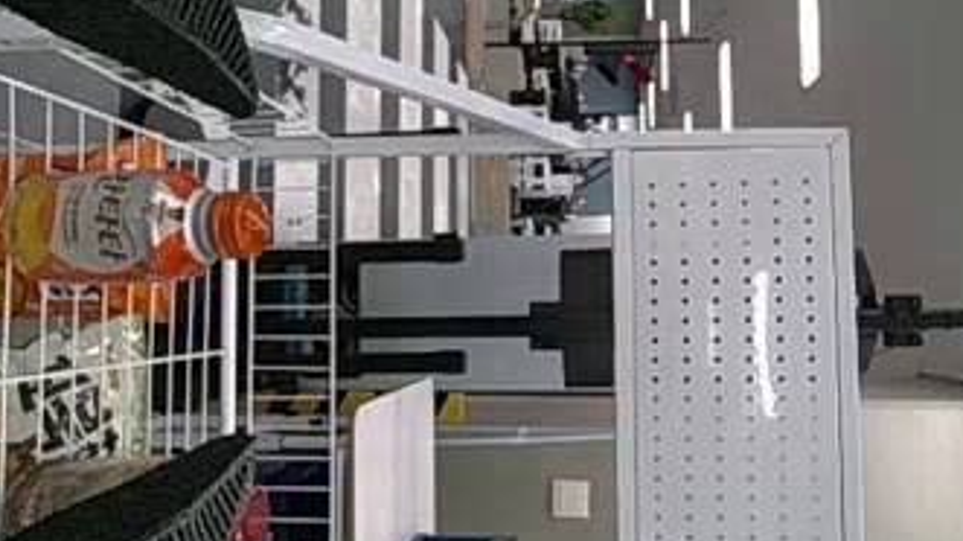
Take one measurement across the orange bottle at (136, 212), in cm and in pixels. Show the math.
Actual span ~ 5.8 cm
Edge pixels: (136, 173), (136, 280)
Span in pixels = 280 - 173 = 107 px
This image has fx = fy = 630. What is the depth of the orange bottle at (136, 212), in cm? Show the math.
Distance from the camera = focal length * actual span / span in pixels = 630 * 5.8 / 107 = 34.1 cm
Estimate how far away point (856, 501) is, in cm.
49.0
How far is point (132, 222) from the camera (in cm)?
32.5
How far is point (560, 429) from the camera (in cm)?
216.7
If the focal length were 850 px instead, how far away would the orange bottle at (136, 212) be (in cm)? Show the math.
Distance from the camera = focal length * actual span / span in pixels = 850 * 5.8 / 107 = 46.1 cm
